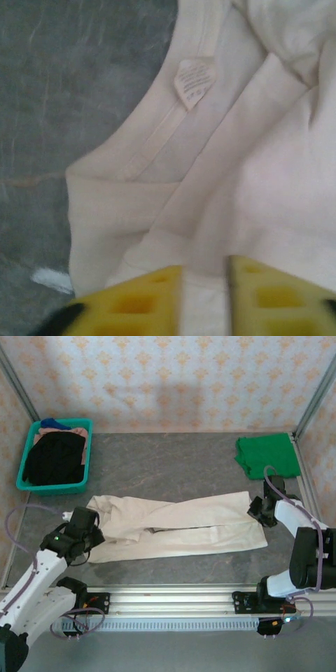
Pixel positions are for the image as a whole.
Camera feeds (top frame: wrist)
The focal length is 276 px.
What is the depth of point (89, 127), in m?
0.168
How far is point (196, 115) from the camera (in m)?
0.180
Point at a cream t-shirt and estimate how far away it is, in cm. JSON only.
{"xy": [316, 175], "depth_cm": 17.0}
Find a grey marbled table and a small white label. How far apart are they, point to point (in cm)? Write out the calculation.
Grey marbled table: pixel (43, 84), depth ≈ 16.3 cm
Small white label: pixel (192, 80), depth ≈ 18.1 cm
Offset across the image ≈ 8.9 cm
Depth offset = 18.1 - 16.3 = 1.8 cm
Straight-line distance = √(offset across the image² + depth offset²) = √(8.9² + 1.8²) = 9.1 cm
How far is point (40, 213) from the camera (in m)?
0.161
